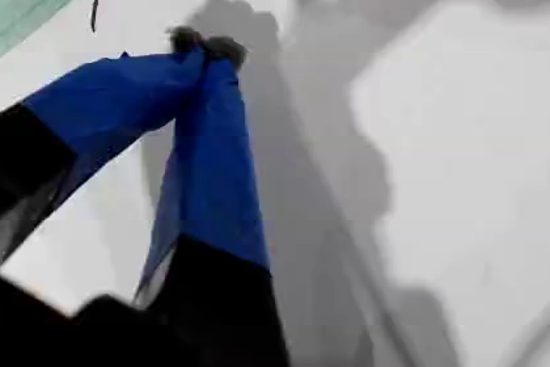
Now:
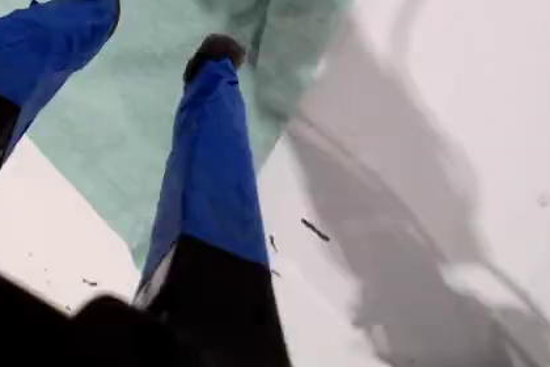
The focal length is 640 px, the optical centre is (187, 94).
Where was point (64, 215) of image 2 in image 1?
out of view
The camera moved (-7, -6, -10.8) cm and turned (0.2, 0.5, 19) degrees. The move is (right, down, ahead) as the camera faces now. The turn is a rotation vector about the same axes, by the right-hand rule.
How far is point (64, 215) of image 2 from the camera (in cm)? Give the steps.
Same point in image 1: out of view, so can't triangulate
Estimated depth ≈ 38.6 cm
